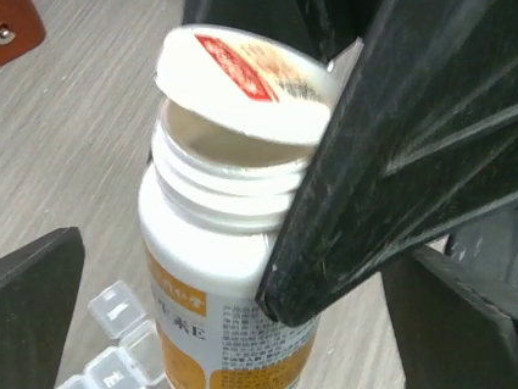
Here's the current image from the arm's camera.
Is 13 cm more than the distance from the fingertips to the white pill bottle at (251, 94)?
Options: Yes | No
Yes
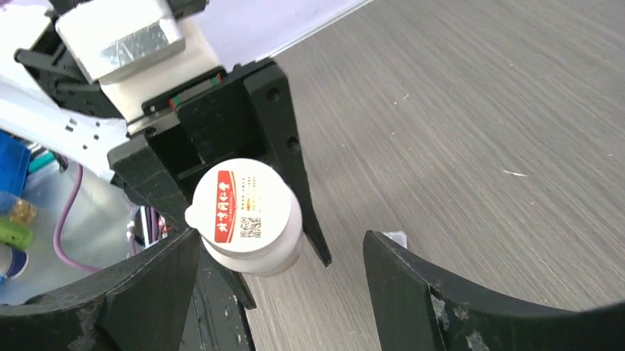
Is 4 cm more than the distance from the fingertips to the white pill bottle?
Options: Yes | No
Yes
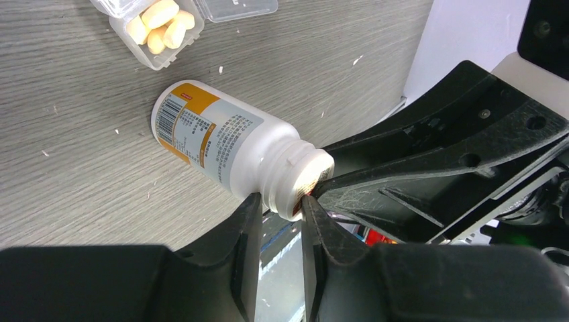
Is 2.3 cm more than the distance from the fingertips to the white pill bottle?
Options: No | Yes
No
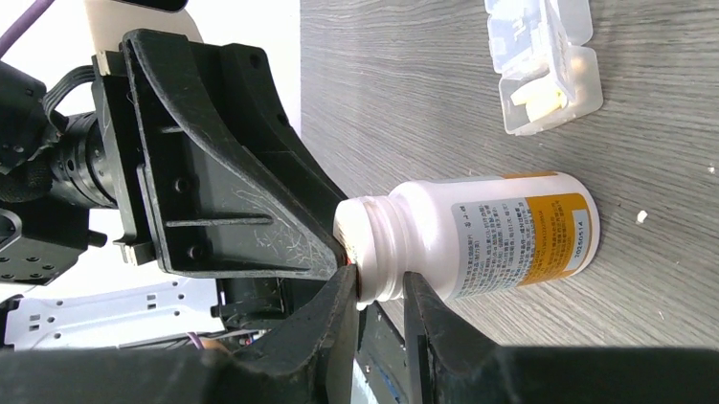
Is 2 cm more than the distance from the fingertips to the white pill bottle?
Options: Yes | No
No
